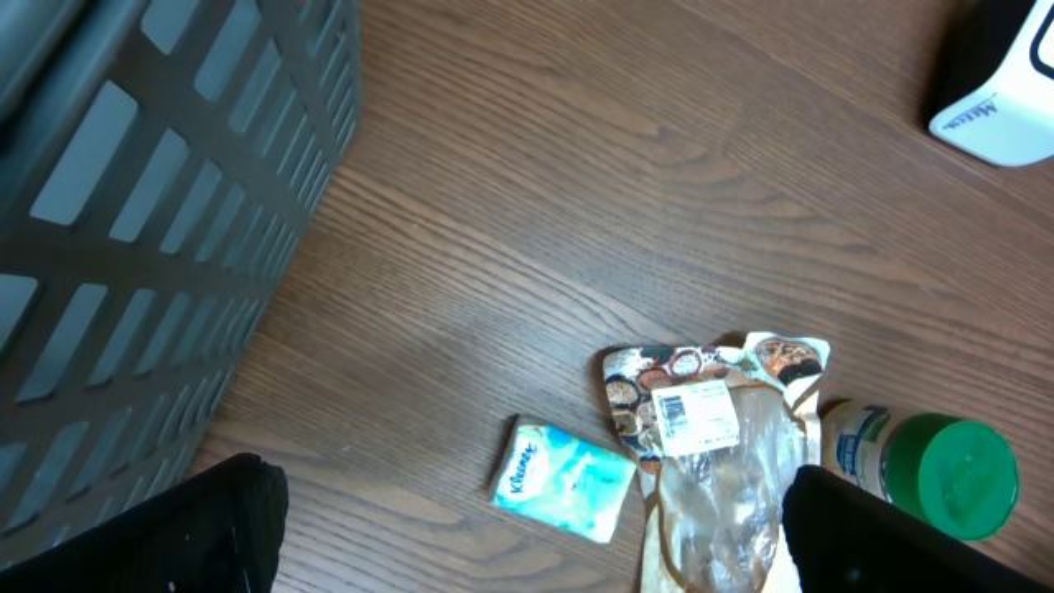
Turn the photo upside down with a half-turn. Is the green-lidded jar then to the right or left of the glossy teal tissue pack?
left
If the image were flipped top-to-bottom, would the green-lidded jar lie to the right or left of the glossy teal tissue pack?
right
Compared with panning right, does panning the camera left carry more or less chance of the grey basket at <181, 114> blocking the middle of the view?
more
